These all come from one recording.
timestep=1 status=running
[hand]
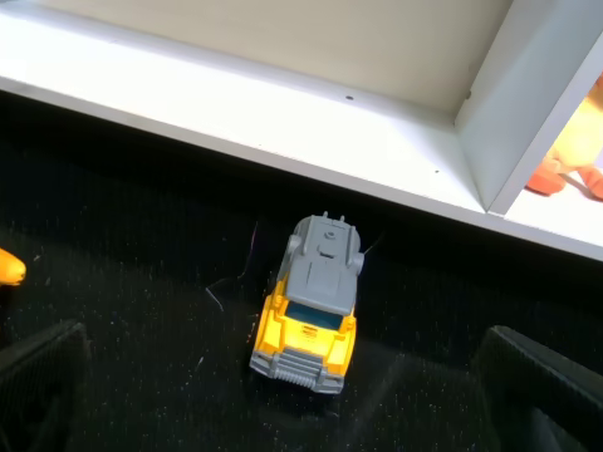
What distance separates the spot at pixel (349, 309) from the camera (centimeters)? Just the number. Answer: 23.1
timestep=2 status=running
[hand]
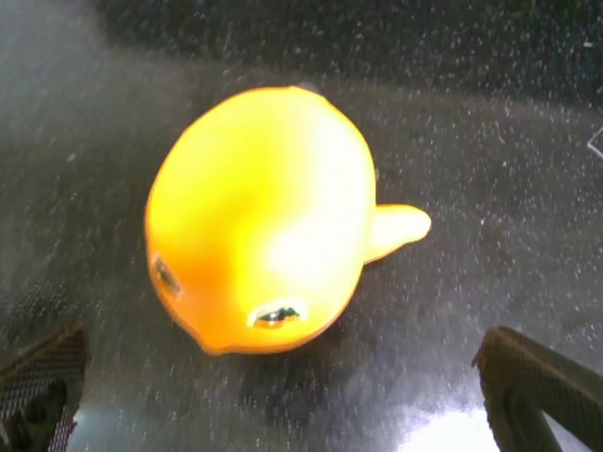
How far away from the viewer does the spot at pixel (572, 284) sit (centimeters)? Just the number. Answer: 21.4
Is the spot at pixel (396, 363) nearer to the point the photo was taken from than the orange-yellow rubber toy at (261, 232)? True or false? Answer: false
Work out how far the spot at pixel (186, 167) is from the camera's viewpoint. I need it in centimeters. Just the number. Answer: 9.4
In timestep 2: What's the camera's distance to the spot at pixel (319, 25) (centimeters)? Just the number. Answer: 25.5
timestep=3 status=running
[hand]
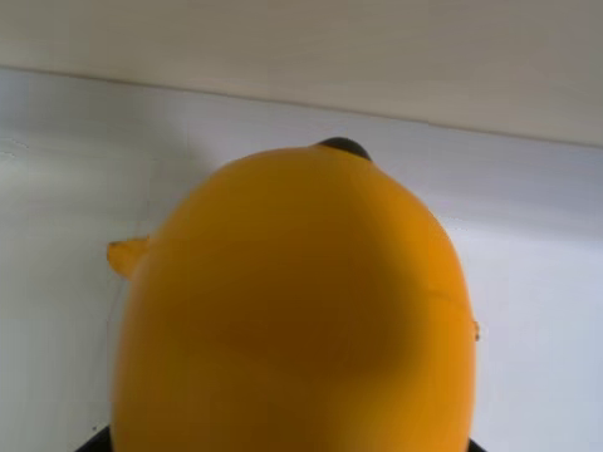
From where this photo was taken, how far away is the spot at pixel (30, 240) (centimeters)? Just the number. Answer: 17.6
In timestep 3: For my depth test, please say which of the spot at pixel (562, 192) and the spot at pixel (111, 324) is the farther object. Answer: spot at pixel (562, 192)
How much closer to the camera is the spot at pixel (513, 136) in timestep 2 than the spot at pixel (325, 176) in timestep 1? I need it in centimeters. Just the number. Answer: 7.0
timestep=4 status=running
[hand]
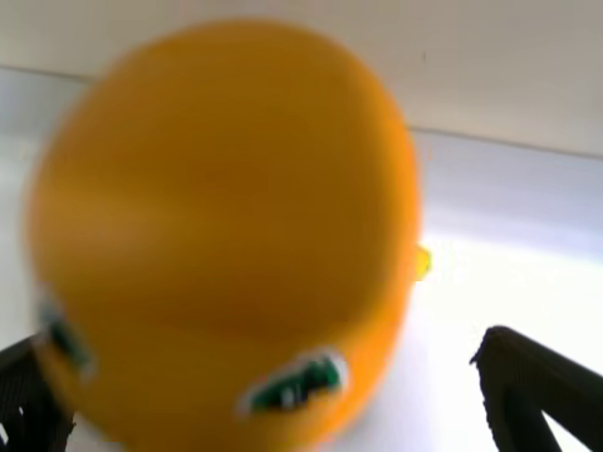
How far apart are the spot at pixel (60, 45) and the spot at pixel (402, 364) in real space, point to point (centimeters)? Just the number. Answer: 22.1
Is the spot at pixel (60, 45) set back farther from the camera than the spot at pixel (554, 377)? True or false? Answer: true
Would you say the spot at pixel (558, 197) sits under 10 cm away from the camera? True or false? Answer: false
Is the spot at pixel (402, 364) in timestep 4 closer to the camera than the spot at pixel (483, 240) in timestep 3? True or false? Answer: true
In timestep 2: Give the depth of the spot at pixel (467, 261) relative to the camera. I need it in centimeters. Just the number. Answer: 21.8
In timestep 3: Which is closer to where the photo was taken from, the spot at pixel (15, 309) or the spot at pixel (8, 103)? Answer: spot at pixel (15, 309)
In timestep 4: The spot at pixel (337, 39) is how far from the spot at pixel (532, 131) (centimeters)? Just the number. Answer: 10.7
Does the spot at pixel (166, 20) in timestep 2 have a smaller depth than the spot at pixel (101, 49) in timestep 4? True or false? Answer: false
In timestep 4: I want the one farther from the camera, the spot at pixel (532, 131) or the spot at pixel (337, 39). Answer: spot at pixel (532, 131)
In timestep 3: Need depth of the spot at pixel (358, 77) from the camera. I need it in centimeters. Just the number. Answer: 20.8
